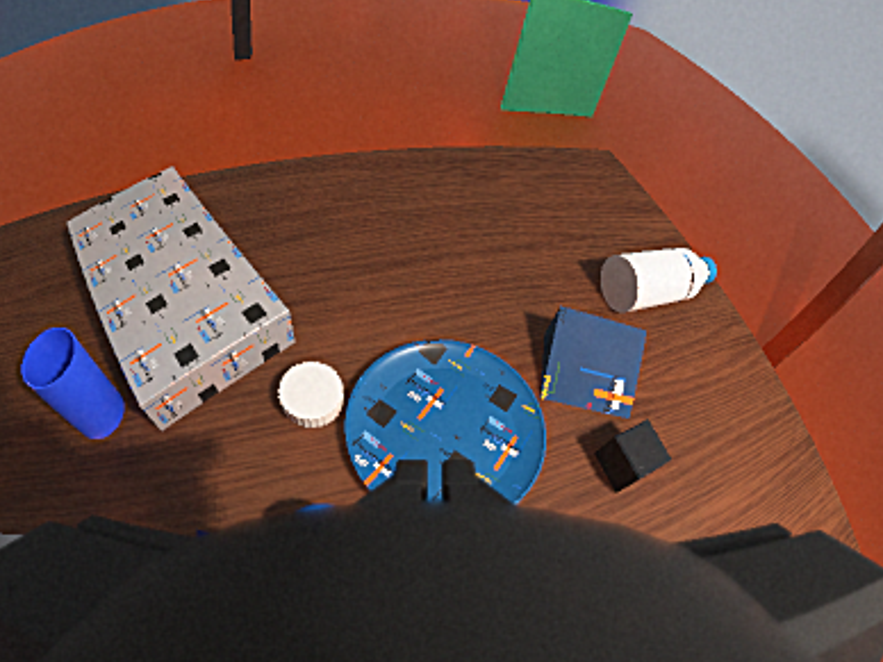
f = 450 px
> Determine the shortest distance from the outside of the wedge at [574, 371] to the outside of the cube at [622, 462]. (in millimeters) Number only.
17
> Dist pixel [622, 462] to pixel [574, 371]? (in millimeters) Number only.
84
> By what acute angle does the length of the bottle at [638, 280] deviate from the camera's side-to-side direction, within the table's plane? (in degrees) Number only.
19
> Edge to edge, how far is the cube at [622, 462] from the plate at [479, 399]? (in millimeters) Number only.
43
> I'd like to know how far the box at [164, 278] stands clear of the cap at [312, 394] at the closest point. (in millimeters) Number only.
25
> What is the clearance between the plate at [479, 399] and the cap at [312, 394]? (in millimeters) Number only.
5
